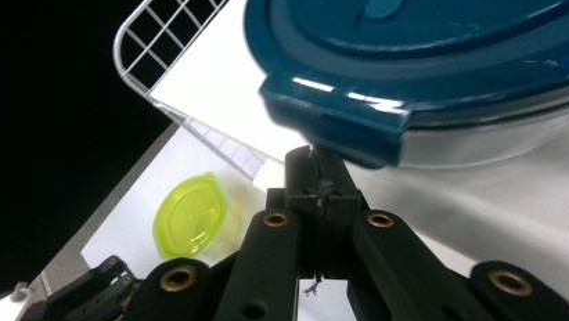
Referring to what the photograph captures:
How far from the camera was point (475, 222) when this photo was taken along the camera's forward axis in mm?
278

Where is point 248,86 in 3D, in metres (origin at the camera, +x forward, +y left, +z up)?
(0.212, 0.025, 0.052)

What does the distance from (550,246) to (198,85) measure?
314 mm

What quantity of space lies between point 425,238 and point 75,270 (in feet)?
4.770

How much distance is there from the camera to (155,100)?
26.0 centimetres

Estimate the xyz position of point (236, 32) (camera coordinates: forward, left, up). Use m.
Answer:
(0.253, 0.041, 0.109)

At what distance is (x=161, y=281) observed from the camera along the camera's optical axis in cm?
5.7

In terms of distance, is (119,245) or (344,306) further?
(119,245)

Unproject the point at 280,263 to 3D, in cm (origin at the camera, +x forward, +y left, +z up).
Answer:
(6.1, 0.1, -2.1)

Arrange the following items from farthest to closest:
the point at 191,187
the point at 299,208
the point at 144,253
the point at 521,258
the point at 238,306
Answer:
1. the point at 144,253
2. the point at 191,187
3. the point at 521,258
4. the point at 299,208
5. the point at 238,306

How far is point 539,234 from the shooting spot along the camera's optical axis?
0.835ft

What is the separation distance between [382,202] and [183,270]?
0.951ft

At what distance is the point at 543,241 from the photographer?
0.251 m

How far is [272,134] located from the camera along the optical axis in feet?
0.595

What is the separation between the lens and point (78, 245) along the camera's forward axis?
1.306 metres

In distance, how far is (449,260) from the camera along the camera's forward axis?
0.272 meters

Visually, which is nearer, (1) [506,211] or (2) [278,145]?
(2) [278,145]

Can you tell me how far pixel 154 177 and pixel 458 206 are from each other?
452mm

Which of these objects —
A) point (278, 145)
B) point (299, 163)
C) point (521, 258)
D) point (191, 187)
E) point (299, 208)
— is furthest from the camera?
point (191, 187)

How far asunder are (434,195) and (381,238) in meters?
0.268

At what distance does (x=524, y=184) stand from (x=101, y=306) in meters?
0.373

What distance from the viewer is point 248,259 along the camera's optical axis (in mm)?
62

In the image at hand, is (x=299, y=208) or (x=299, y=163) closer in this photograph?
(x=299, y=208)
